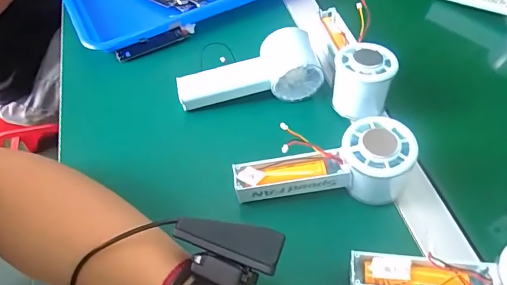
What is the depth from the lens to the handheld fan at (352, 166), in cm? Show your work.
Edge pixels: (232, 166), (415, 165)
True size parallel to the image plane ~ 16.0 cm
Size in the image = sqrt((415 - 232)**2 + (166 - 165)**2) = 183 px
Focal length ~ 400 px
Depth = focal length * true size / size in the image = 400 * 16.0 / 183 = 35.0 cm
